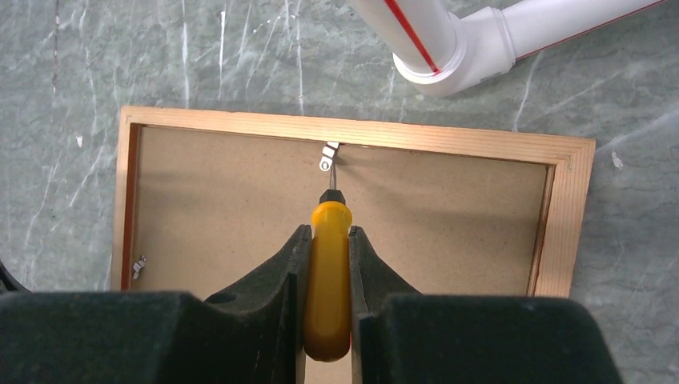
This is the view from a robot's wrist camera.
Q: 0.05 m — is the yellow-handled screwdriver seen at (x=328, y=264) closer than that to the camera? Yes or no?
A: No
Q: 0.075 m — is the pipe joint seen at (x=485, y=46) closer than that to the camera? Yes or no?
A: No
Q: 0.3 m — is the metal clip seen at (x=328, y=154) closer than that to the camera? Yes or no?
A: Yes
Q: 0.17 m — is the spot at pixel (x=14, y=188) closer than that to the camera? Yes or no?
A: No
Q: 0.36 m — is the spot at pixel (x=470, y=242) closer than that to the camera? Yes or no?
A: Yes
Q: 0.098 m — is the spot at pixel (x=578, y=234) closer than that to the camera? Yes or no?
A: No
